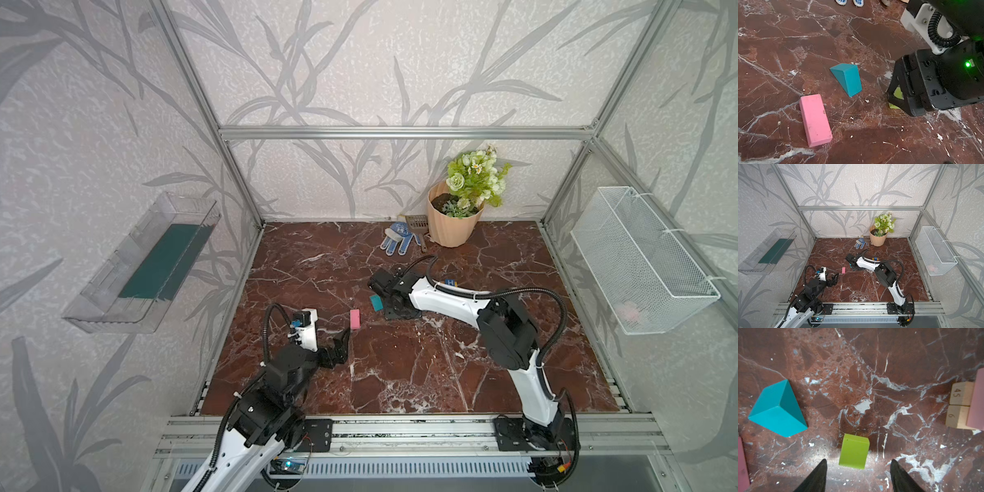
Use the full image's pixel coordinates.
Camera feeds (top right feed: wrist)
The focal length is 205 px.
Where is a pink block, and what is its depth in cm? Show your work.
Pixel: (815, 119)
Opposite edges: (809, 95), (821, 144)
Span in the image = sqrt((821 - 809)**2 + (144 - 95)**2) = 50 px
True span ~ 6.3 cm
Depth = focal length * true span / span in the image = 205 * 6.3 / 50 = 25.8 cm
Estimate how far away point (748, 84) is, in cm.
28.4
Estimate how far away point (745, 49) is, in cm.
31.7
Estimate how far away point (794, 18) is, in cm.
40.0
